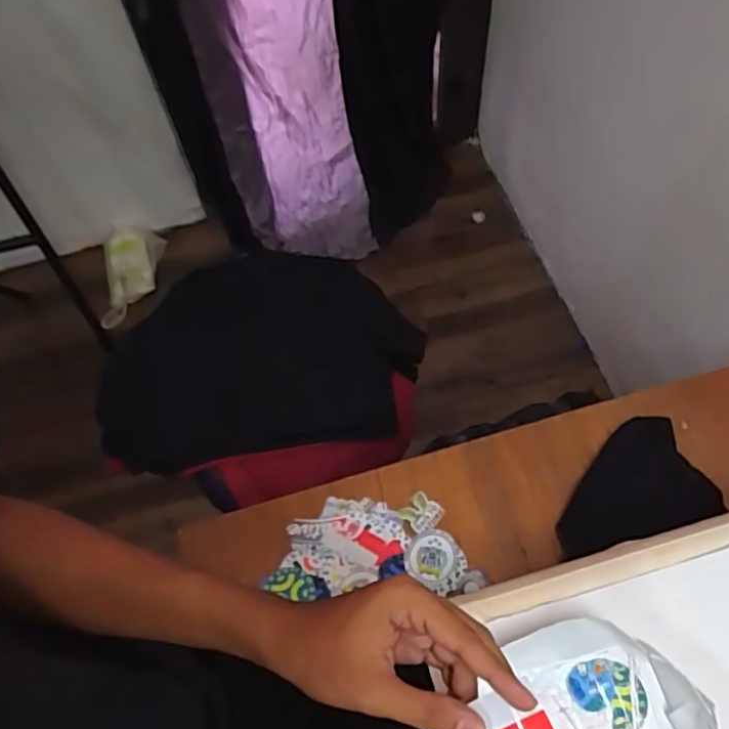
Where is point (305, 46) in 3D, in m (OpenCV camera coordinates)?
(-0.144, -0.782, 1.713)

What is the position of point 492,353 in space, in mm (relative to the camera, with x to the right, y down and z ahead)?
(370, -23, 1821)

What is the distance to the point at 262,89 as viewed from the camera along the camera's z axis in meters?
1.78

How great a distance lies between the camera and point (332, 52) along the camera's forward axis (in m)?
1.74

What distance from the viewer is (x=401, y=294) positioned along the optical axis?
6.236 ft

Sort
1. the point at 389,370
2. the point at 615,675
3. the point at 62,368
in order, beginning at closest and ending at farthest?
the point at 615,675, the point at 389,370, the point at 62,368

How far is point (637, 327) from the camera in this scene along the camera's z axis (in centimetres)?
174.4

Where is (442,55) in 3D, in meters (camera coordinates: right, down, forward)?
(0.247, -0.938, 2.099)

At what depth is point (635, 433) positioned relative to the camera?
0.73 m

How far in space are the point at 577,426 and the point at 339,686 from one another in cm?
50.3

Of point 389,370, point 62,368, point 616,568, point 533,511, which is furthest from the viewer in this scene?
point 62,368

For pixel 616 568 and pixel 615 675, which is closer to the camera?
pixel 615 675

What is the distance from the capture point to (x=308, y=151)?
6.382 ft

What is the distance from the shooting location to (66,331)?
1914mm

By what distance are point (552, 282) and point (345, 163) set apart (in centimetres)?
70.0

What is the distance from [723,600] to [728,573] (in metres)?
0.02

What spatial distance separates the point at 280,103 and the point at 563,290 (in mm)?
944

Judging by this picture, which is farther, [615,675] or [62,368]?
[62,368]

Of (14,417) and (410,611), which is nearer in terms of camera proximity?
(410,611)

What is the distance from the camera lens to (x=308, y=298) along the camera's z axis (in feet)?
3.77

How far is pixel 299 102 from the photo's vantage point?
6.067 ft

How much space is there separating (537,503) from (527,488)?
0.02m

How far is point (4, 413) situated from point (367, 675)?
173.5 cm
